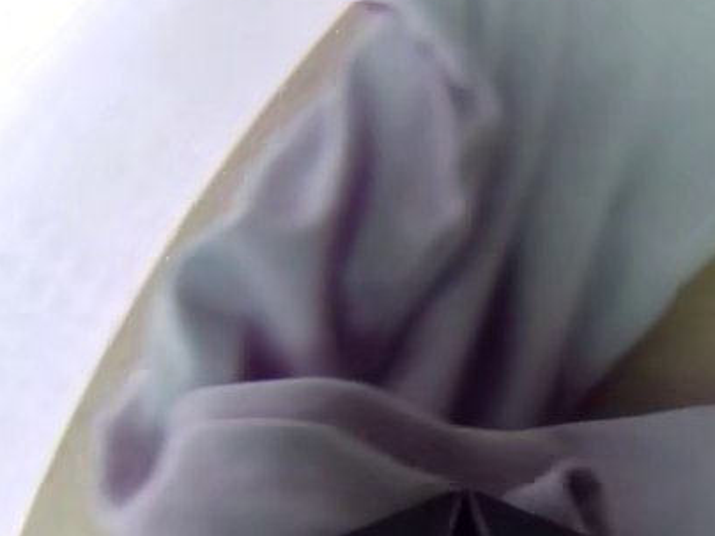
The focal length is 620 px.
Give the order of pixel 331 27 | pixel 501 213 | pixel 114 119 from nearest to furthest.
pixel 501 213
pixel 114 119
pixel 331 27

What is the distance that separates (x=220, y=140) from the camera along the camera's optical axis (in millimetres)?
494

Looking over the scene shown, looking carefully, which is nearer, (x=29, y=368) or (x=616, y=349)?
(x=616, y=349)

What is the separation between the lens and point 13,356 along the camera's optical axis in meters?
0.373

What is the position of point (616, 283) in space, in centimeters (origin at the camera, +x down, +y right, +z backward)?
(0.4, 8.0, -17.9)

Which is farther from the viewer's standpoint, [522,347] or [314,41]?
[314,41]

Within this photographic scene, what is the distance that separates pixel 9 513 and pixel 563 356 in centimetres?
38.8

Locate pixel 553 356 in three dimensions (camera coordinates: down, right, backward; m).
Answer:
(0.026, 0.057, -0.172)

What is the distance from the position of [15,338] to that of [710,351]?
1.336ft

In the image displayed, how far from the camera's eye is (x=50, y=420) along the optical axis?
38.7 centimetres

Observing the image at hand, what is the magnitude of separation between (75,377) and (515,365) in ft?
1.134

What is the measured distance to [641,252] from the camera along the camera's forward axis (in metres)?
0.179

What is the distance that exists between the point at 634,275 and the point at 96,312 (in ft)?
1.210

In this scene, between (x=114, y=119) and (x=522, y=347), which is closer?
(x=522, y=347)

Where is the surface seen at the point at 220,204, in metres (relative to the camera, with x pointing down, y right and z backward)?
(-0.046, -0.098, -0.427)

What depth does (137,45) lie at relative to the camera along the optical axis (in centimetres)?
43.9

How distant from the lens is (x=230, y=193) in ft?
1.394

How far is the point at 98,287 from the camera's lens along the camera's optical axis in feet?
1.379

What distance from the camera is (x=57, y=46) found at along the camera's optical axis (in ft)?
1.289

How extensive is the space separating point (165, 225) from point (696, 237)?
1.255ft

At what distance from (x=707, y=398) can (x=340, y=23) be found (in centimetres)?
48.0

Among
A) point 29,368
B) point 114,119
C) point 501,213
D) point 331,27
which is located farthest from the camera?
point 331,27

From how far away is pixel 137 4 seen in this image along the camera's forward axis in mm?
436
